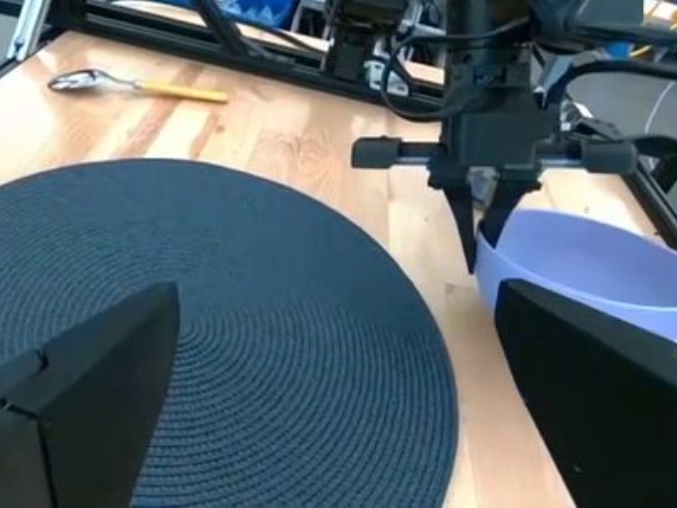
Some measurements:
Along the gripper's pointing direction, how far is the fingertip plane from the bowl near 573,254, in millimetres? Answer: About 294 mm.
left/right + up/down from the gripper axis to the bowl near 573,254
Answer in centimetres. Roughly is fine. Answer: 22 cm right; 13 cm down.
